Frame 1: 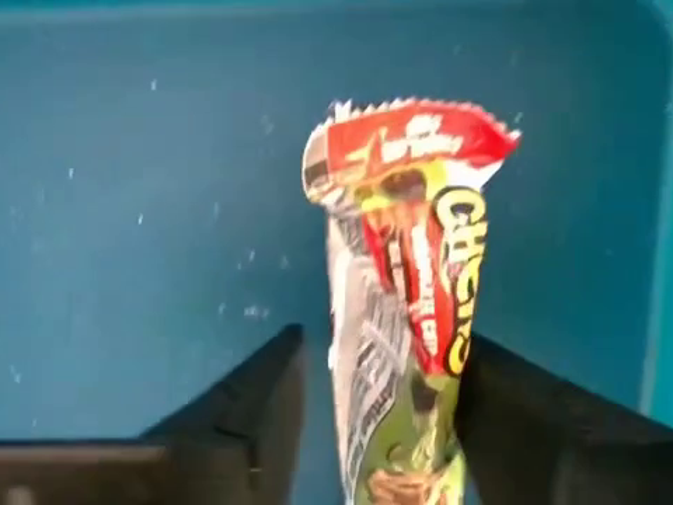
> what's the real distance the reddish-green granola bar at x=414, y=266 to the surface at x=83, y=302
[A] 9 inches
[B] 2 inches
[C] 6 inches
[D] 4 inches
D
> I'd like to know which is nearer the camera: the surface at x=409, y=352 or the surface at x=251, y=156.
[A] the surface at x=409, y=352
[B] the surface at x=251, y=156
A
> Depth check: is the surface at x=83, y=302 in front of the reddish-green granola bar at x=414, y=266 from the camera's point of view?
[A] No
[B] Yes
A
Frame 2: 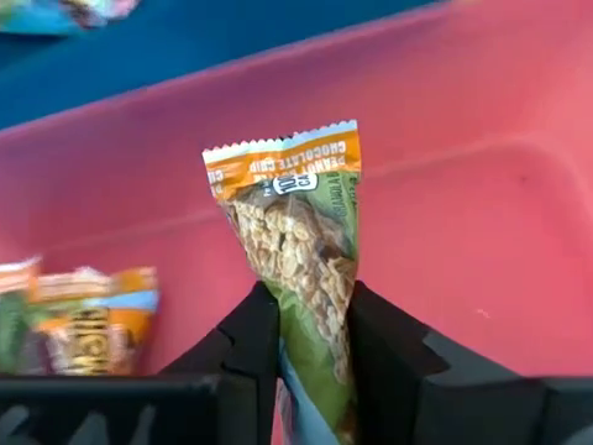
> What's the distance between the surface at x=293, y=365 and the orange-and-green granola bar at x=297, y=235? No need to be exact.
1 inch
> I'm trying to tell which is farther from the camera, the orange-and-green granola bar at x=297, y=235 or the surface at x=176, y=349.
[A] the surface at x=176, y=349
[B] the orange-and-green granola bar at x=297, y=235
A
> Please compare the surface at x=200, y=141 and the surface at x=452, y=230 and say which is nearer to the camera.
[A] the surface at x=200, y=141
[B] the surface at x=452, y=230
A
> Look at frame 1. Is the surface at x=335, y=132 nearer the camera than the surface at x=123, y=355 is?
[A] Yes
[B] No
A
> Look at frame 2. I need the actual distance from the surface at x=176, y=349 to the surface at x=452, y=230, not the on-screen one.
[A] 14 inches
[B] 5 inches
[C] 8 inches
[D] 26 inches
B
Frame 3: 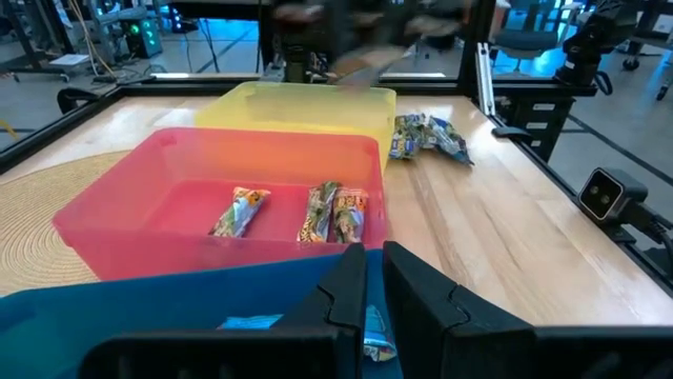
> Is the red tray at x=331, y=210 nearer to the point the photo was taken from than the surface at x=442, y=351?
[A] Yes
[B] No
B
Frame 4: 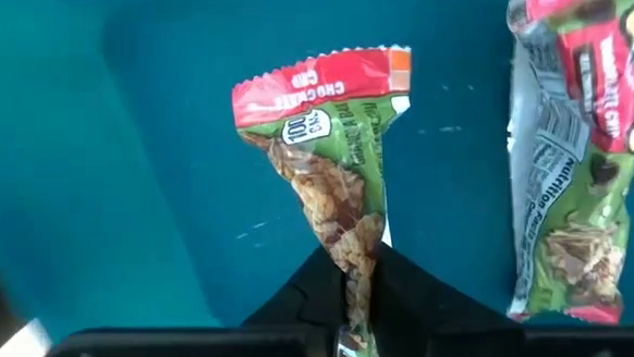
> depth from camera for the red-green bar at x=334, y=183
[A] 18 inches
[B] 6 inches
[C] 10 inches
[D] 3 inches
D
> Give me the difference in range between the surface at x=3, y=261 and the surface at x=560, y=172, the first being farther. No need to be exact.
1 inch
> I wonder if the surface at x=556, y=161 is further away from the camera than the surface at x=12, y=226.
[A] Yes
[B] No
B
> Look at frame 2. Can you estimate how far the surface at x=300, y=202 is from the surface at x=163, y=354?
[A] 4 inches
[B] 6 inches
A
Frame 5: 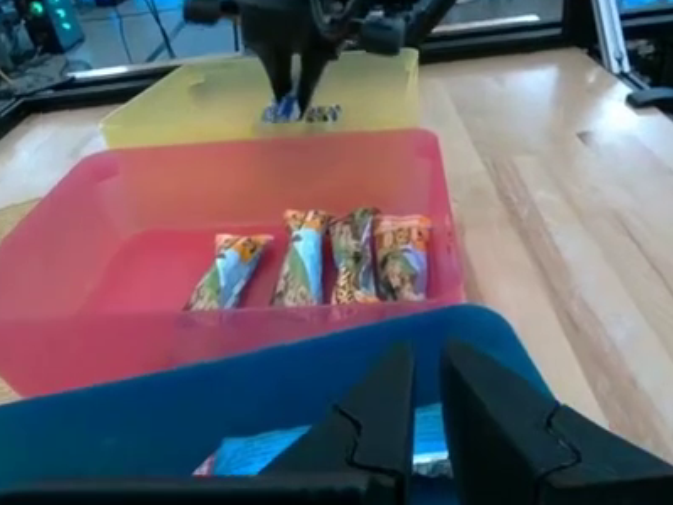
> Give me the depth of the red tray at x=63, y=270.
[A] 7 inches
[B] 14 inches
B
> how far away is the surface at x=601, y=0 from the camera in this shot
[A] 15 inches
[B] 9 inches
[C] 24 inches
C
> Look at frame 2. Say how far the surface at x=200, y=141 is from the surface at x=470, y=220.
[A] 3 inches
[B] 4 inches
B
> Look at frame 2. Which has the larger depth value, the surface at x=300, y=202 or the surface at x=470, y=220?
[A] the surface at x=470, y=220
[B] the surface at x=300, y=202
A
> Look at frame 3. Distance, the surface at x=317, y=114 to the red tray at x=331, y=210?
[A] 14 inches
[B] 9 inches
B
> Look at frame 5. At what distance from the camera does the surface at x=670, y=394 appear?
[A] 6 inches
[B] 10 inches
B
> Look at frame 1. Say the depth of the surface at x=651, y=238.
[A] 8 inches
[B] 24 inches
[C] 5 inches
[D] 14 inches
C
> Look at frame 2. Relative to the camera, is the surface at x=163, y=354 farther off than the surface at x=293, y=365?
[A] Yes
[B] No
A
